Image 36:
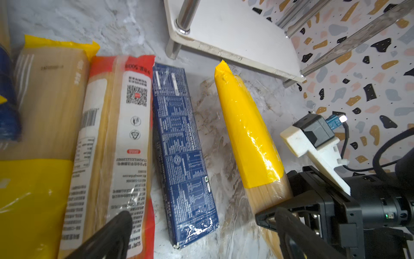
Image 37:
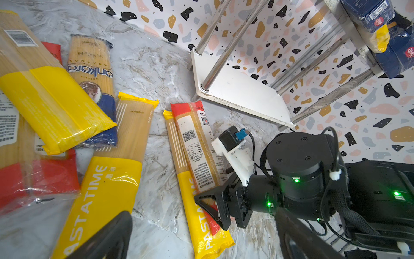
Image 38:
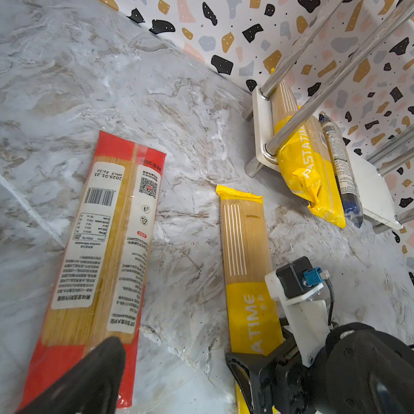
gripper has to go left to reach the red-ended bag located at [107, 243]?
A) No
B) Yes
B)

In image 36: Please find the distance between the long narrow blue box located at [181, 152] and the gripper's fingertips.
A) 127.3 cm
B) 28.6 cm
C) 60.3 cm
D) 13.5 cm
D)

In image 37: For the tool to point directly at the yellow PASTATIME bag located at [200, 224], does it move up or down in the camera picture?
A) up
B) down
B)

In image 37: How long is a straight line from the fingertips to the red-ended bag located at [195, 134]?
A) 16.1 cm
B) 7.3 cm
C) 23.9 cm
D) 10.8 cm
C)

